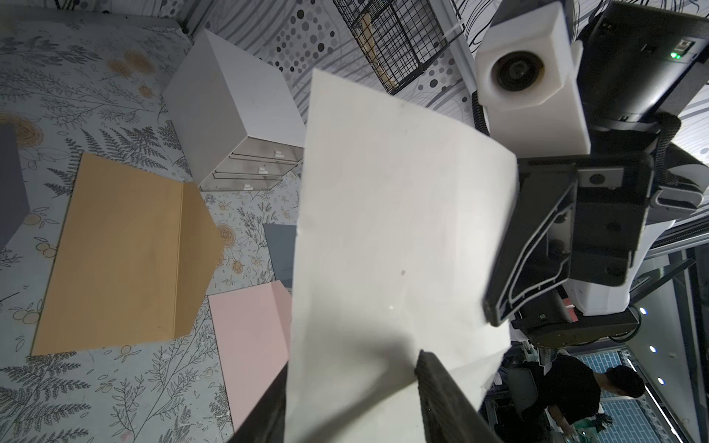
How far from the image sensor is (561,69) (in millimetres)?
108

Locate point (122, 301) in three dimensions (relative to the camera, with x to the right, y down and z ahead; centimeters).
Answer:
(-27.2, 8.4, 28.7)

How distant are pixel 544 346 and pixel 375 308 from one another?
427 mm

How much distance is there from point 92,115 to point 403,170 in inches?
18.28

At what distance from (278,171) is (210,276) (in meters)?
0.222

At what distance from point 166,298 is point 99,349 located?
7.3cm

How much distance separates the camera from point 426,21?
0.472 meters

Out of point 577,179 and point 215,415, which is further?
point 215,415

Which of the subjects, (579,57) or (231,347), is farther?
(231,347)

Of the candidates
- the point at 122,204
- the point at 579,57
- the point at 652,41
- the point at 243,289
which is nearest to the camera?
the point at 579,57

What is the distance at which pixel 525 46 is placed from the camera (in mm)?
106

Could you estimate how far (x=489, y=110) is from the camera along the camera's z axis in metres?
0.137

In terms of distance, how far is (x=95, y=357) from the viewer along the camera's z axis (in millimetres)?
255

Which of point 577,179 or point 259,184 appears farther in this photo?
point 259,184

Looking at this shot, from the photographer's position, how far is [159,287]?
31.9 cm

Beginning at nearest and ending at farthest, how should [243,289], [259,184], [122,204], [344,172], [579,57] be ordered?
[344,172], [579,57], [122,204], [243,289], [259,184]

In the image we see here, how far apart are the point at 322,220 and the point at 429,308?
0.173ft

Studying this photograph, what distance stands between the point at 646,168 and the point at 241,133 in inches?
15.53

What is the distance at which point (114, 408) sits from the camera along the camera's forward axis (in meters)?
0.252

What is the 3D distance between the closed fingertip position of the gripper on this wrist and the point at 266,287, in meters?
0.392

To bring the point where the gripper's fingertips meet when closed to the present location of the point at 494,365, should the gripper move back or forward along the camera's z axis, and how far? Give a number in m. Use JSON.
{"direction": "forward", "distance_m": 0.024}

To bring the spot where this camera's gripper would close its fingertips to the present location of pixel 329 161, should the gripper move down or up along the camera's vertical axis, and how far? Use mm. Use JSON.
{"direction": "up", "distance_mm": 66}

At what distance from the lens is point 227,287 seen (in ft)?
1.285

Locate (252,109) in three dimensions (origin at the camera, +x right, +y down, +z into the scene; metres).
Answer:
(-0.161, -0.160, 0.375)

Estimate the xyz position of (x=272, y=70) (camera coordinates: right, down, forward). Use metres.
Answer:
(-0.161, -0.266, 0.465)

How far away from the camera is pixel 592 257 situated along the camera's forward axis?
0.476 ft

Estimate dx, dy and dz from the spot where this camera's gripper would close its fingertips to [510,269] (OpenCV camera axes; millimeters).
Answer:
(71, -30, 21)
